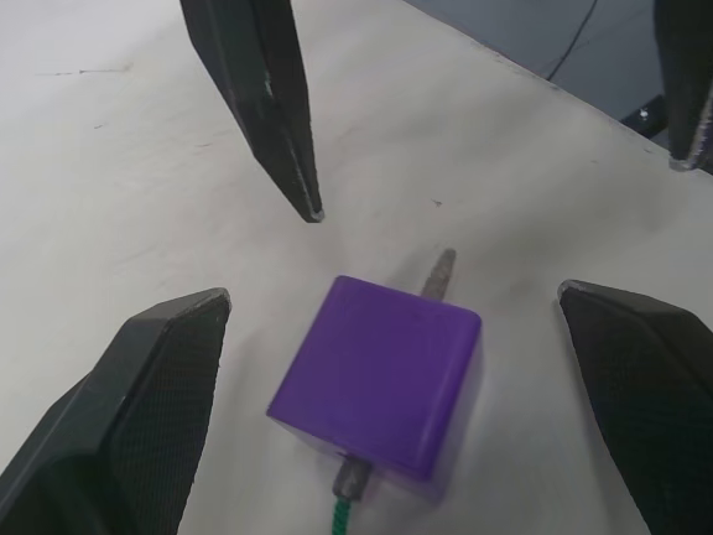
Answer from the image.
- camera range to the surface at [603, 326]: 8 cm
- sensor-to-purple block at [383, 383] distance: 8 cm
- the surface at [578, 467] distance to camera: 9 cm
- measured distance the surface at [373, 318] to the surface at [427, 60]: 11 cm
